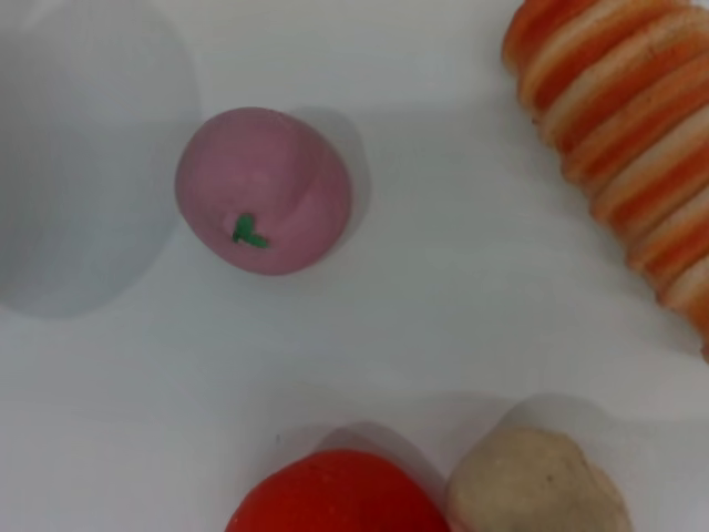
the depth at the red pear-shaped fruit, in cm? Tell me briefly.
It's 21.3 cm away.
I need to know which of the pastry and the pink ball is farther from the camera. Tell me briefly.
Probably the pink ball.
I'm about to grab the pink ball. How wide is it, in cm? Tell me briefly.
Best guess: 6.4 cm.
